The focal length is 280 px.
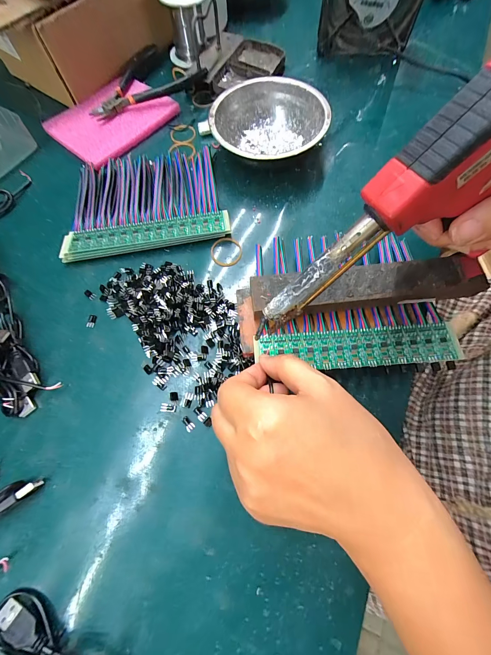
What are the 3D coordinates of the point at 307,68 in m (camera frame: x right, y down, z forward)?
(0.088, -0.368, 0.391)

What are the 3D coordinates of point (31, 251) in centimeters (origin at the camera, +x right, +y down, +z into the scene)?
(-22.8, -8.1, 29.3)

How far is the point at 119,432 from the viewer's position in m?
0.224

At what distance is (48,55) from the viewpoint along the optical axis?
1.047 feet

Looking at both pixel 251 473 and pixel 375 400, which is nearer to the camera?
pixel 251 473

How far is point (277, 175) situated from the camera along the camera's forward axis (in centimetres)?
31.3

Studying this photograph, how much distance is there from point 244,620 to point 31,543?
0.527 feet

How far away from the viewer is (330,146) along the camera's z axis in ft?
1.079

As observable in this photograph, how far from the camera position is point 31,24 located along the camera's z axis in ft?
0.968

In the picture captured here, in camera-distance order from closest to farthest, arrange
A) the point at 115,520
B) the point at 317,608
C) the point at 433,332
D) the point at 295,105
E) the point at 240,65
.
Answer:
1. the point at 317,608
2. the point at 115,520
3. the point at 433,332
4. the point at 295,105
5. the point at 240,65

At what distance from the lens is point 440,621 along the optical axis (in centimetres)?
12.4

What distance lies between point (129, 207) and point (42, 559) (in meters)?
0.312

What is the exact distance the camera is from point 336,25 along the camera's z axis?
367 mm

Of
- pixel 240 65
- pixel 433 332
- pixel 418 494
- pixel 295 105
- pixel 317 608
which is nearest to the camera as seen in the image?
pixel 418 494

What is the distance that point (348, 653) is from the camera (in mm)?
173

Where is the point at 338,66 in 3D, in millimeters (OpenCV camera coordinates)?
(133, -374, 394)

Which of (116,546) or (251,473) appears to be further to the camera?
(116,546)

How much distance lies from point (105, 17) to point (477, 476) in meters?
0.637

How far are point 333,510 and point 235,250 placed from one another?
0.756ft

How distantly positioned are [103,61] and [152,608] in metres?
0.598

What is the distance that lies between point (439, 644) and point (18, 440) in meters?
0.295

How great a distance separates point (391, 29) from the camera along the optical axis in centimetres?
36.7

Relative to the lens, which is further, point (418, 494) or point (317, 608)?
point (317, 608)
